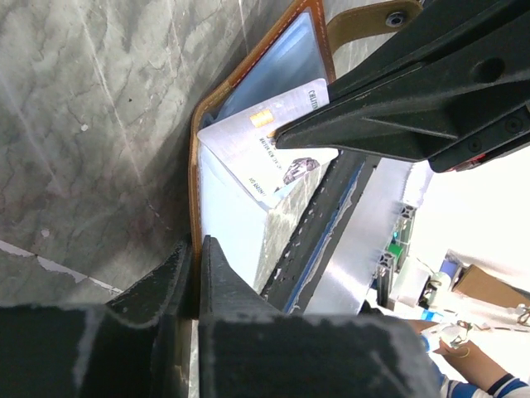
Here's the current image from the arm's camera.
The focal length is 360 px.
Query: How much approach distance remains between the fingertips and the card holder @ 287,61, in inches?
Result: about 2.7 in
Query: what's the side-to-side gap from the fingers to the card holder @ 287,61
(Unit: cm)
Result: 3.8 cm to the right
